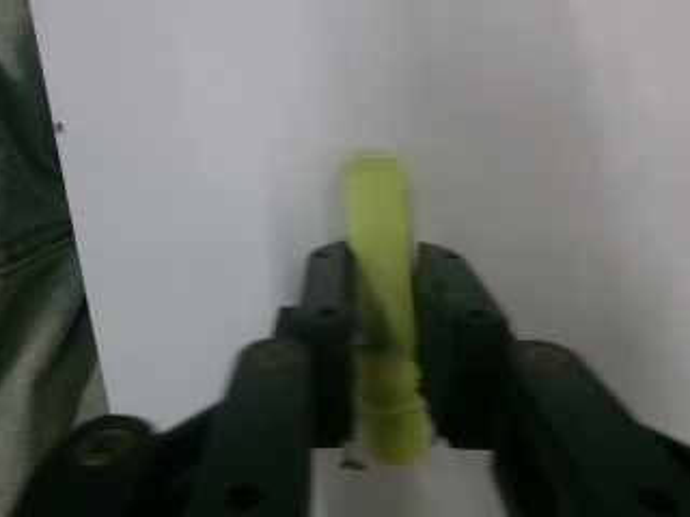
point x=341, y=65 observed depth:
112 mm
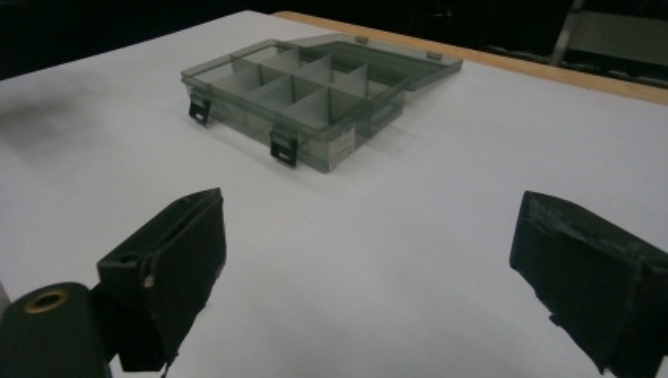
point x=293, y=232 observed depth:
235 mm
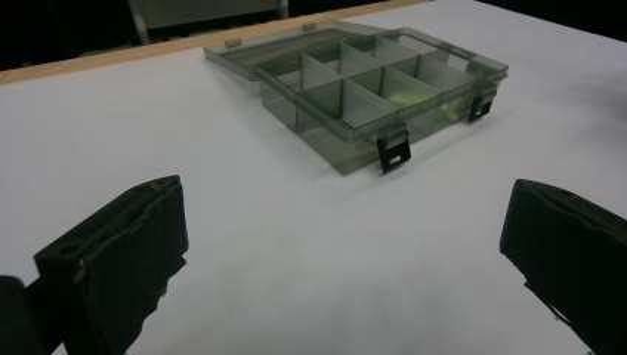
point x=337, y=195 observed depth:
221 mm
